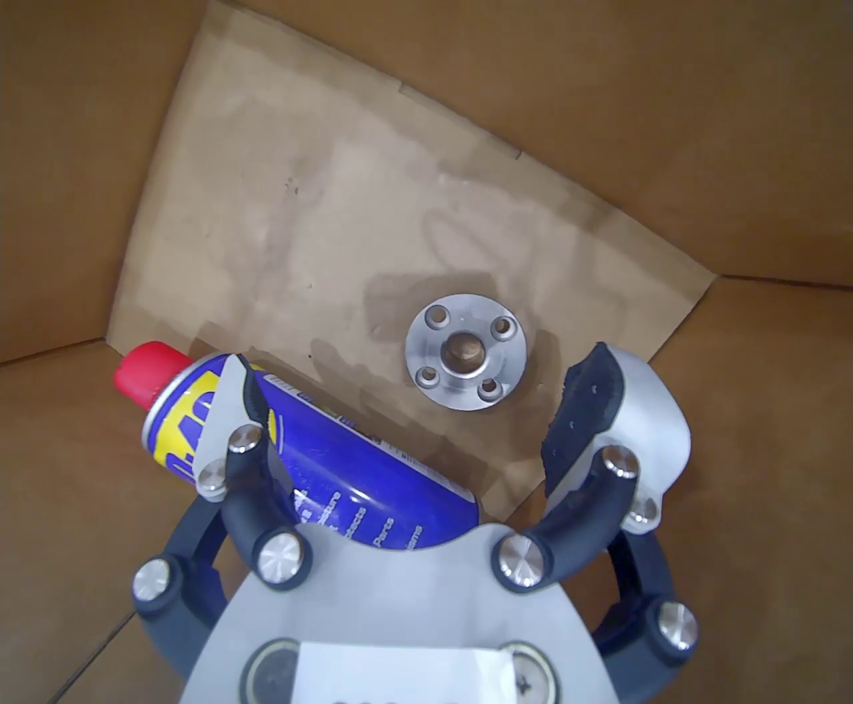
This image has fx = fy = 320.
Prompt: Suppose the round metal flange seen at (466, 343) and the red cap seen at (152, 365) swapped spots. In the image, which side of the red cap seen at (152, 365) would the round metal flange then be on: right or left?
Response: left

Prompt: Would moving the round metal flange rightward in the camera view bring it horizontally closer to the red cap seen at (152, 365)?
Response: no

